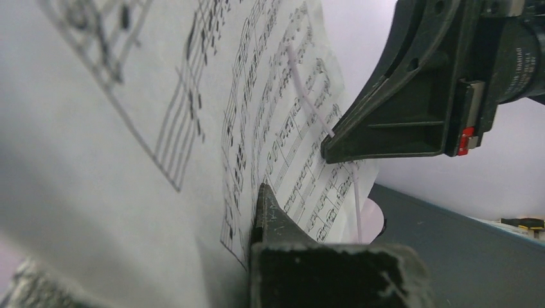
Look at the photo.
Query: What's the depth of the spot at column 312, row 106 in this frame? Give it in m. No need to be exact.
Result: 0.20 metres
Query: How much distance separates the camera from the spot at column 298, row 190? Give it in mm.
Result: 188 millimetres
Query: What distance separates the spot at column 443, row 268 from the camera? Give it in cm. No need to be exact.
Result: 59 centimetres
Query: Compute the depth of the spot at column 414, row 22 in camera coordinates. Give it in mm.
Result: 180 millimetres
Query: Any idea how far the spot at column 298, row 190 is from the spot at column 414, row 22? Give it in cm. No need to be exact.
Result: 13 centimetres
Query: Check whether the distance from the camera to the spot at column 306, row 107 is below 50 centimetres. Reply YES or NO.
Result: YES
